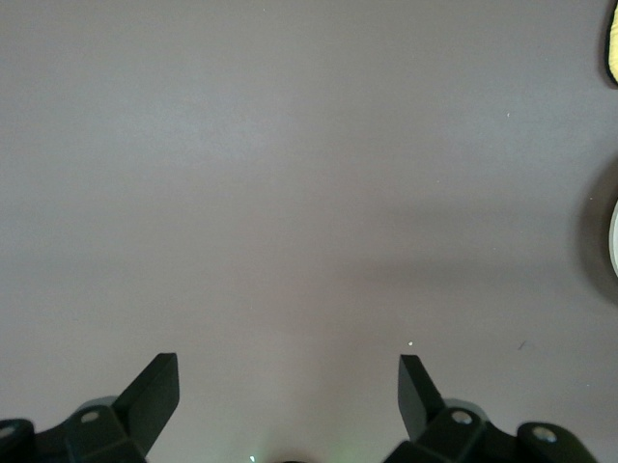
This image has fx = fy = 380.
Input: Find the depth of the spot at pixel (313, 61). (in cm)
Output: The spot at pixel (313, 61) sits about 55.3 cm away.
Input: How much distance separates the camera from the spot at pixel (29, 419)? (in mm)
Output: It's roughly 684 mm from the lens.
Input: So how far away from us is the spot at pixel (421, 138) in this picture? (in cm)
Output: About 56.9 cm.
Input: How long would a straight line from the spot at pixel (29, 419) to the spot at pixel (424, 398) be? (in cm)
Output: Somewhere around 84.3 cm.
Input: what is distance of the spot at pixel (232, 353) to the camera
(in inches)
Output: Around 25.5 in.
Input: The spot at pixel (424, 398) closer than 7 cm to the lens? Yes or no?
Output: No
